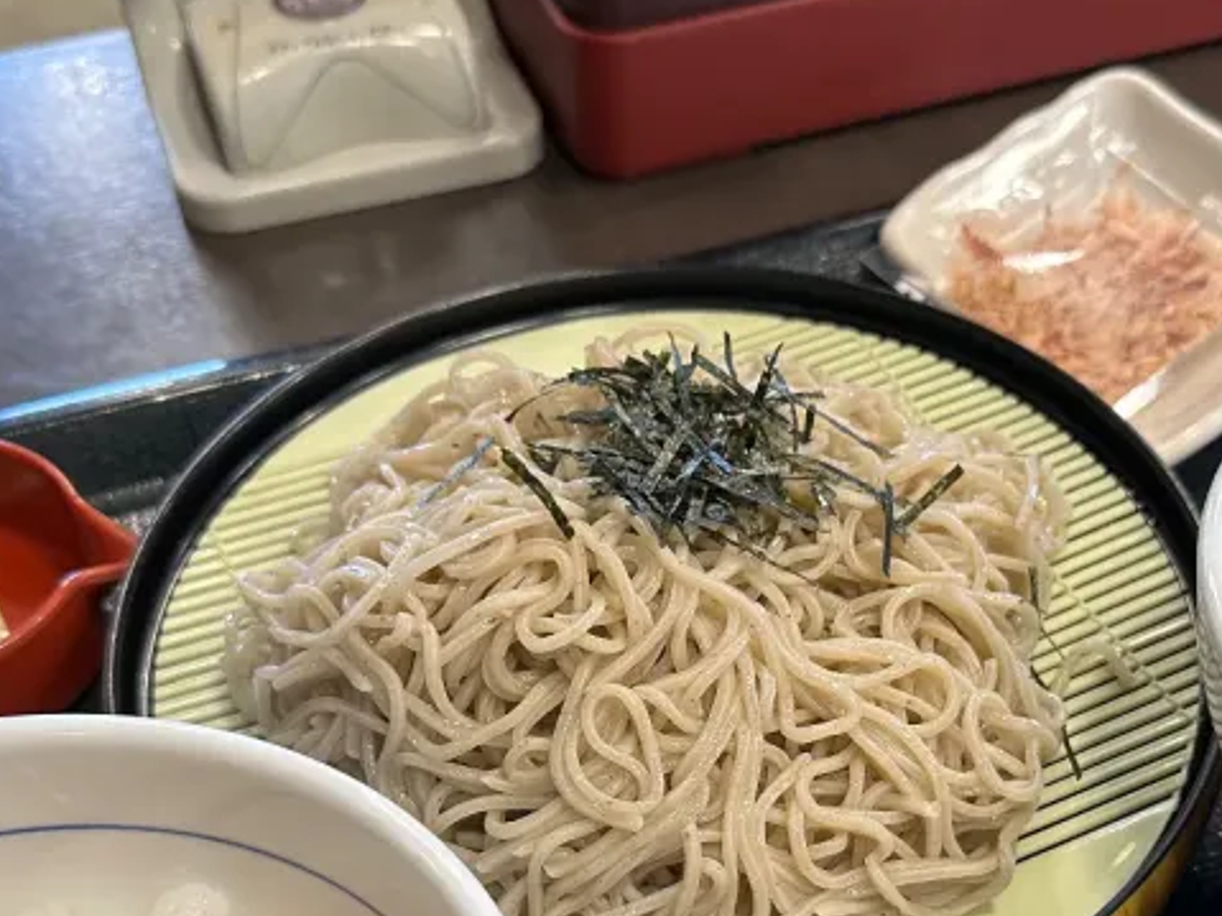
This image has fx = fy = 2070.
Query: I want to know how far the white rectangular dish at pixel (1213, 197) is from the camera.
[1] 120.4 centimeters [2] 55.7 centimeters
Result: [2]
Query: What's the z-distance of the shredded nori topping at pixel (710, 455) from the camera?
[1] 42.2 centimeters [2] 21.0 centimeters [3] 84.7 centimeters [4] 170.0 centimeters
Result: [1]
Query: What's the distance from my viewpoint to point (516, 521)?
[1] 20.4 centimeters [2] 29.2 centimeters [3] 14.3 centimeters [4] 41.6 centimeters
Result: [4]
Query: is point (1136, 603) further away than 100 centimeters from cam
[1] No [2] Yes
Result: [1]
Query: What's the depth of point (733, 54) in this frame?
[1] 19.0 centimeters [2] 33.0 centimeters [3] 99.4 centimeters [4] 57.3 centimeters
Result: [4]
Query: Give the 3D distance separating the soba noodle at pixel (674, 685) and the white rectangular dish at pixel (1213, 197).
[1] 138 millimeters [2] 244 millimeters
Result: [2]
